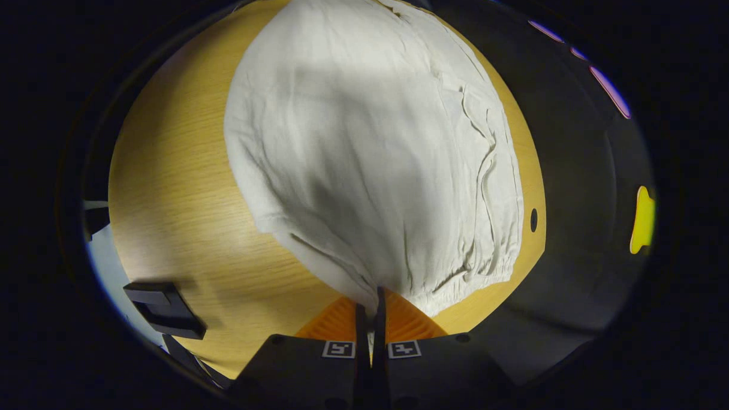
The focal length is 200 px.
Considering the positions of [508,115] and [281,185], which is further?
[508,115]

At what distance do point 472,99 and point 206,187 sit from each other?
340 millimetres

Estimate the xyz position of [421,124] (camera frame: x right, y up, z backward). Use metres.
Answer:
(0.054, 0.087, -0.162)

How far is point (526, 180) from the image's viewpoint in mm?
287

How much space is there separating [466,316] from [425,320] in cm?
19.6

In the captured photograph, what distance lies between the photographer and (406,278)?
0.147m

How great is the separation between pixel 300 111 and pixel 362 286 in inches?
5.74

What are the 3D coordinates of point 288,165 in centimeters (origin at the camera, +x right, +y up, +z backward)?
(-4.9, 2.9, -11.5)

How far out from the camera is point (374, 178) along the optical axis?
140 millimetres

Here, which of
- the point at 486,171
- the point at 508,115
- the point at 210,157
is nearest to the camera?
the point at 210,157

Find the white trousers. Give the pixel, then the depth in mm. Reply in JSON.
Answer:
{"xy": [364, 153], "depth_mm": 138}

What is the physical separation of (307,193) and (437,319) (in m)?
0.212

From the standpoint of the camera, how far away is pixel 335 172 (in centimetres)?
12.7

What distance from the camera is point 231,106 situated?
0.318 feet

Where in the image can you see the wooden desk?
(177, 184)

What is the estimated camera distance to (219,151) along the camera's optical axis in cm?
10.1

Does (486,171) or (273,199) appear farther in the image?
(486,171)

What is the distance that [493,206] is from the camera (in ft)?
0.677

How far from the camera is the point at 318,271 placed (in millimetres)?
117
